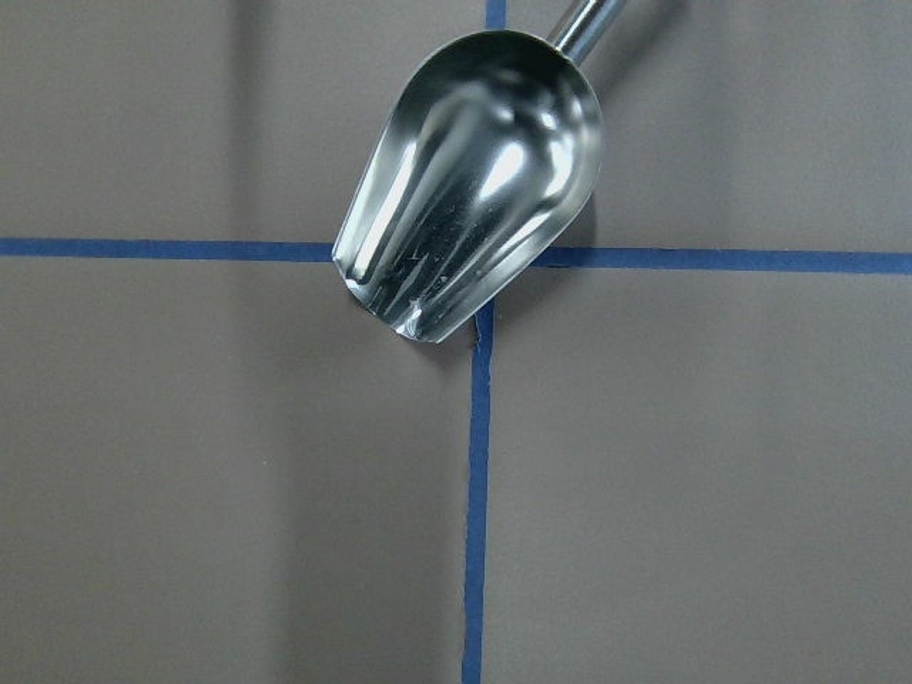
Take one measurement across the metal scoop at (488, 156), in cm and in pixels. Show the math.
Physical size: about 9.7 cm
Endpoints: (392, 112), (586, 202)
Size in the image = sqrt((586 - 392)^2 + (202 - 112)^2) = 214 px
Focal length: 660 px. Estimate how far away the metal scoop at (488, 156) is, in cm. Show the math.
Distance from the camera = focal length * physical size / size in the image = 660 * 9.7 / 214 = 29.9 cm
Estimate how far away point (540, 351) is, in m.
0.329
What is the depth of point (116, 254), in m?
0.353
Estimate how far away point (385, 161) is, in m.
0.306
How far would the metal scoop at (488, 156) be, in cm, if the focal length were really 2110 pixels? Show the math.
Distance from the camera = focal length * physical size / size in the image = 2110 * 9.7 / 214 = 95.6 cm
